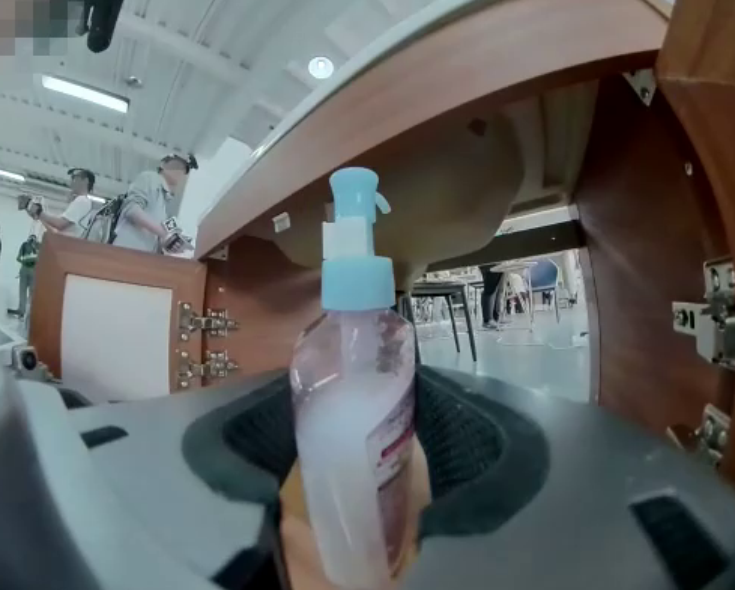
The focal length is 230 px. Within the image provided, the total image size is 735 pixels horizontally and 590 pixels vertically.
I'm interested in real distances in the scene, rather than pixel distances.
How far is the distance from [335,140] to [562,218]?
41.6 cm

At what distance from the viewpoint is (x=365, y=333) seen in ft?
0.252

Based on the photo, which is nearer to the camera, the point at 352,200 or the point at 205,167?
the point at 352,200

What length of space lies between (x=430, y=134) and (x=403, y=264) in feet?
0.660

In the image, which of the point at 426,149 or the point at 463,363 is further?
the point at 463,363

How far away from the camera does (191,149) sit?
7.538 feet

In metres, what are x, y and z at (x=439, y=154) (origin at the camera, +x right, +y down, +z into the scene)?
(0.061, -0.114, 0.158)

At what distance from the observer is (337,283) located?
0.252 feet

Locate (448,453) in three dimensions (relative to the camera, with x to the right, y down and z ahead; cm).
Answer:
(2.9, 5.9, 7.4)

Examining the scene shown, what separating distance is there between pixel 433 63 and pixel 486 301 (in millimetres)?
2623

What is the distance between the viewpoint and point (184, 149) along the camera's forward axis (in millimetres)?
2263

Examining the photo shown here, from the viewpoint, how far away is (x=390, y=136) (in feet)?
0.311

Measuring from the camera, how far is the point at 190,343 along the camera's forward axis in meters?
0.315

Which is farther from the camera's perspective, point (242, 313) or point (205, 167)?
point (205, 167)

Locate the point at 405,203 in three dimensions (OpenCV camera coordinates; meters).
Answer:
(0.036, -0.085, 0.200)

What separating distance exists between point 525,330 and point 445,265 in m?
2.089

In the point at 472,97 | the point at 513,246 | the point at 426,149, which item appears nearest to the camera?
the point at 472,97

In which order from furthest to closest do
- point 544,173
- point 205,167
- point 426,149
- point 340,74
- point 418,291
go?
point 205,167, point 418,291, point 544,173, point 426,149, point 340,74

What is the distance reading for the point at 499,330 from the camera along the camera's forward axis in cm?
216.7

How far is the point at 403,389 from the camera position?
8.3 centimetres

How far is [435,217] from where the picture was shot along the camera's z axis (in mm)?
204

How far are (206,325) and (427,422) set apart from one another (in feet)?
1.259
